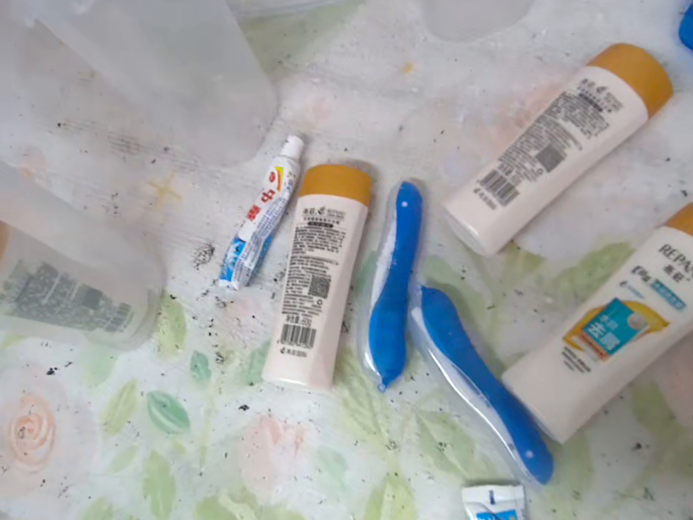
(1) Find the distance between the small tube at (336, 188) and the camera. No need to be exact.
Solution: The camera is 11 inches from the small tube at (336, 188).
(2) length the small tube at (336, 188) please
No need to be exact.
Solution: Best guess, 5 inches.
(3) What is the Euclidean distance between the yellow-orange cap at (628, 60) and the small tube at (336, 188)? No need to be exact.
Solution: The distance is about 6 inches.
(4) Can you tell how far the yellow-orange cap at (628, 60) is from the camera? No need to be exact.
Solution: It's 10 inches away.
